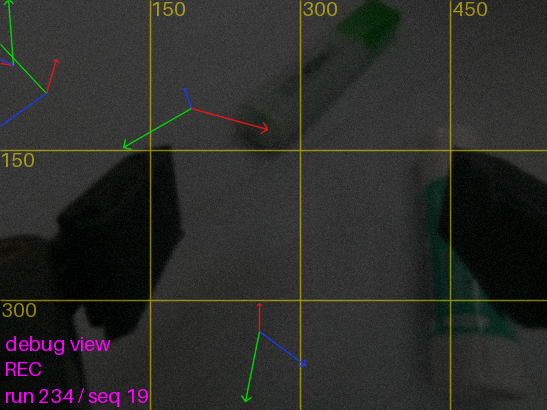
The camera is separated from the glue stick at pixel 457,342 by 10.6cm.
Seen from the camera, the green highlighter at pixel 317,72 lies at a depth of 17.0cm.
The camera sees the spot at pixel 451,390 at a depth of 10.8cm.
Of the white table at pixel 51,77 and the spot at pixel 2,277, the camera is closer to the spot at pixel 2,277.
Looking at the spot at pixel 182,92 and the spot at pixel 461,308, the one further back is the spot at pixel 182,92.
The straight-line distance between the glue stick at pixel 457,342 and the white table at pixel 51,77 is 19.7cm.
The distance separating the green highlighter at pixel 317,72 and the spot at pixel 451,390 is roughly 13.6cm.
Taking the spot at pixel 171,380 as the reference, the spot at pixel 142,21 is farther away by 8.6cm.
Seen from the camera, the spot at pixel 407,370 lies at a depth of 12.1cm.
